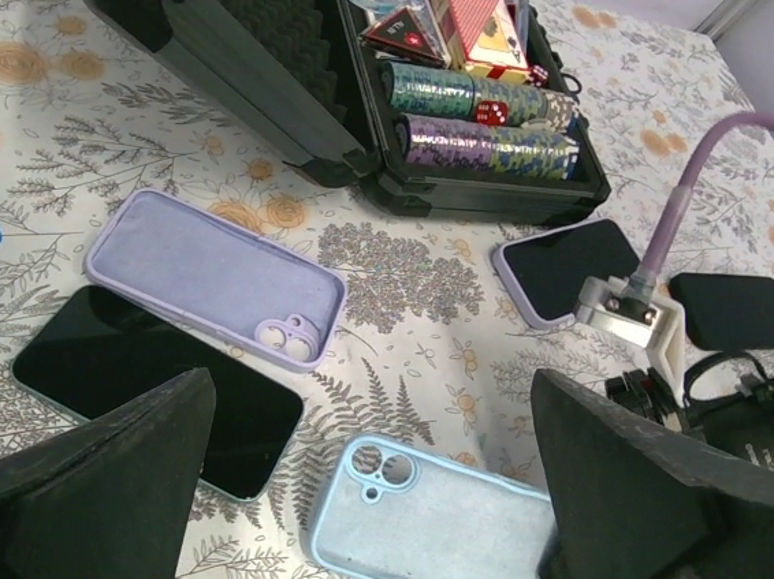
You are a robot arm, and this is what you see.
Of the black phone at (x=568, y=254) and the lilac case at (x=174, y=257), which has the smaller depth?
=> lilac case
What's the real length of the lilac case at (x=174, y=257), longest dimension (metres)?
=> 0.154
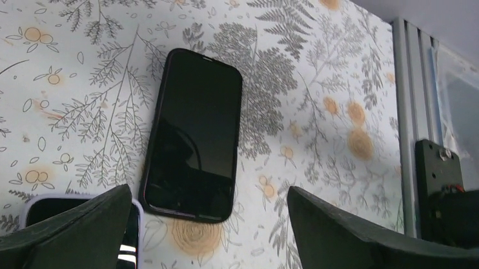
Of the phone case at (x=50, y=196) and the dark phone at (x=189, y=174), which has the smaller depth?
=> phone case
